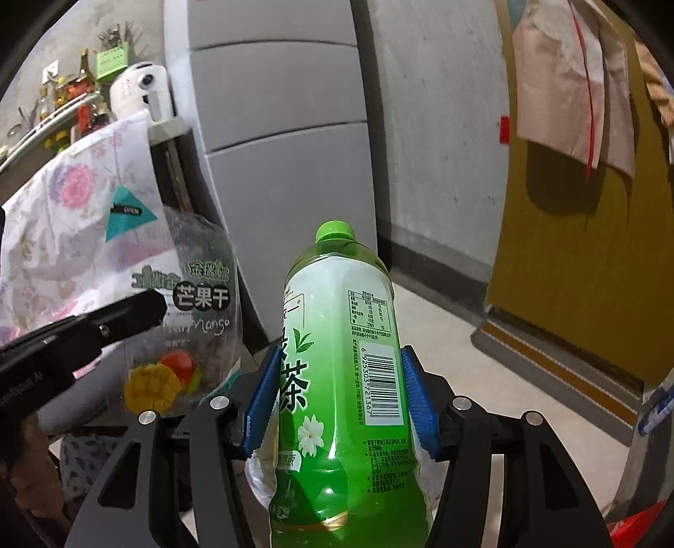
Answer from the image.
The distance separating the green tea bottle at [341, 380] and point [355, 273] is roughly 5.5 cm.
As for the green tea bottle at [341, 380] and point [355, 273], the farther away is point [355, 273].
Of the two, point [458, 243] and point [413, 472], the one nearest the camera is point [413, 472].
